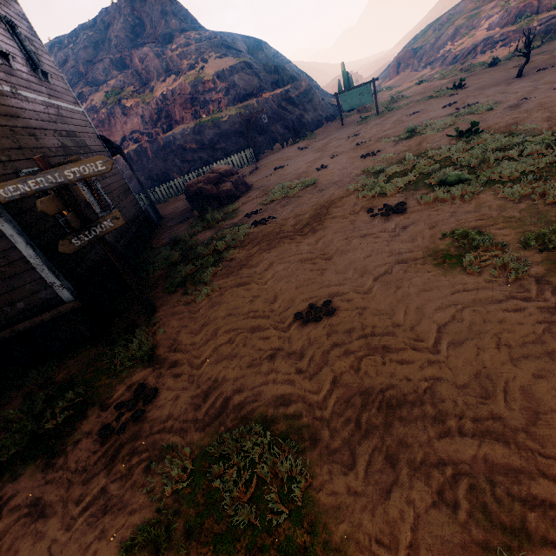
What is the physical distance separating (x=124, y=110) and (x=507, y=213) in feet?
99.0

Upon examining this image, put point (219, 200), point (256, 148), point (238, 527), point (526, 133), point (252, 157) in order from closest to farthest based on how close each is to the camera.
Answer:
point (238, 527), point (526, 133), point (219, 200), point (252, 157), point (256, 148)

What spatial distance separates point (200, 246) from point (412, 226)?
5689mm

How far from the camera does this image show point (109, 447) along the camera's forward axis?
136 inches

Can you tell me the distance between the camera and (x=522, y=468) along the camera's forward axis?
2.08 metres

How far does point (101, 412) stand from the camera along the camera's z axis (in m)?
3.95

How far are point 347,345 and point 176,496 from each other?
2.44m

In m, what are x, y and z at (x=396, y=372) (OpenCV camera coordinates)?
(1.30, 1.04, 3.05)

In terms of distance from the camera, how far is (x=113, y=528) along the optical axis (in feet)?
8.71

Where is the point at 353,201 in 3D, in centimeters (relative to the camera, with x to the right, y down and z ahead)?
(203, -205, 751)

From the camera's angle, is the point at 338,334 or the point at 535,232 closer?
the point at 338,334

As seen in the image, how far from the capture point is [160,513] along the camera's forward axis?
2.63 metres

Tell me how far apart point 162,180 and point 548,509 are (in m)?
22.8

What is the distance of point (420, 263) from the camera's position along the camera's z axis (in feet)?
14.7

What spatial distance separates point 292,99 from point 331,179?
56.3ft

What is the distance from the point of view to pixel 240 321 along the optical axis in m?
4.72

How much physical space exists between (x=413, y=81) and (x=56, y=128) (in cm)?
3807

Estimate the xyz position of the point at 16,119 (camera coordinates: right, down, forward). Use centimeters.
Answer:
(-568, -345, 605)

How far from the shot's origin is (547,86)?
10.5 meters

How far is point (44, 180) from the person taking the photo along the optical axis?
4.39m

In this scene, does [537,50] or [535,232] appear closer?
[535,232]

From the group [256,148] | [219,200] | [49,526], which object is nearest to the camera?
[49,526]
